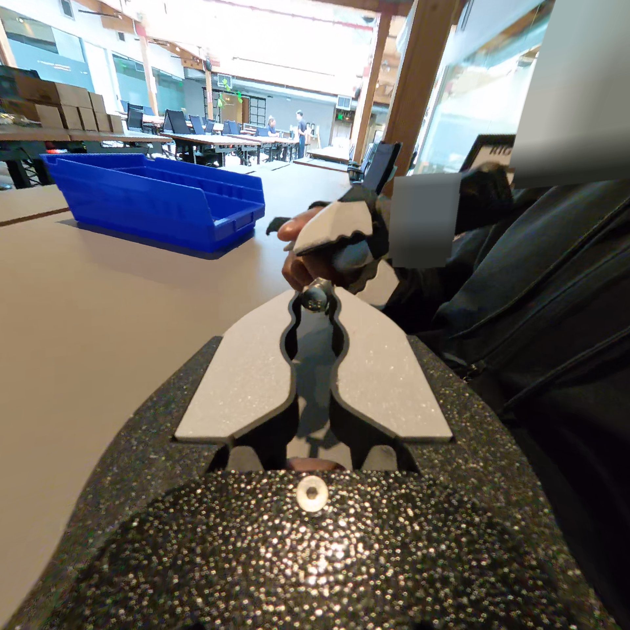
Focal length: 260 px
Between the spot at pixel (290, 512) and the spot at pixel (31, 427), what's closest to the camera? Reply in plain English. The spot at pixel (290, 512) is closest.
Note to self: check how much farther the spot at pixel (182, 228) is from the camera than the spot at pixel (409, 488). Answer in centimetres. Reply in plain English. I'd say 37.8 cm.
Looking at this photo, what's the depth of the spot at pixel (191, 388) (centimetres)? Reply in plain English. Roughly 7.5 cm.
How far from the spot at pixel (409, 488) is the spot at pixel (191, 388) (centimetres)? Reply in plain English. Estimated: 6.0 cm.
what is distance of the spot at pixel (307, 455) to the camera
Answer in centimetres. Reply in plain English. 18.9 cm from the camera.
